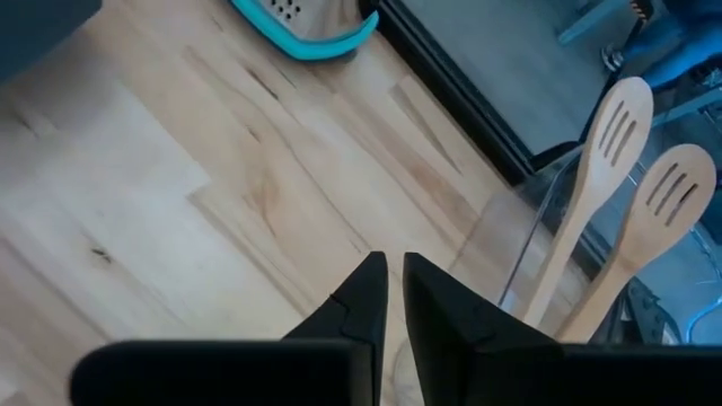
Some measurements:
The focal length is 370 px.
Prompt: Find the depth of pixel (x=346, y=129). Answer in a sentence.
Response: The estimated depth of pixel (x=346, y=129) from the camera is 0.30m.

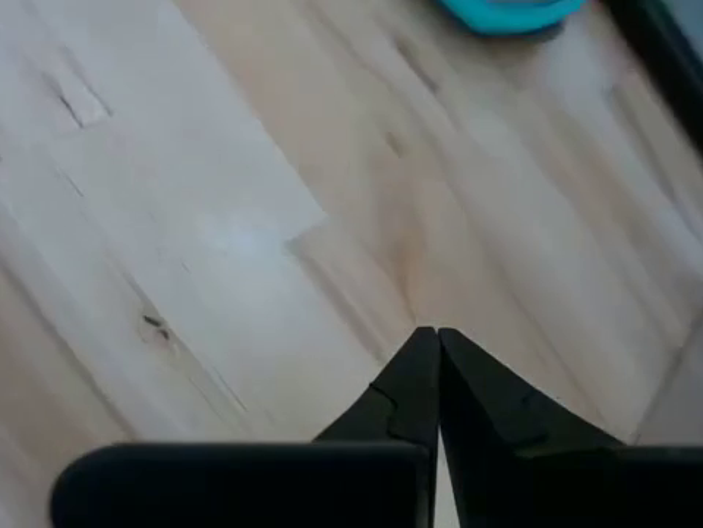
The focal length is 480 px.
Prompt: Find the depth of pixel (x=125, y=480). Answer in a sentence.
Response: The estimated depth of pixel (x=125, y=480) from the camera is 0.04m.

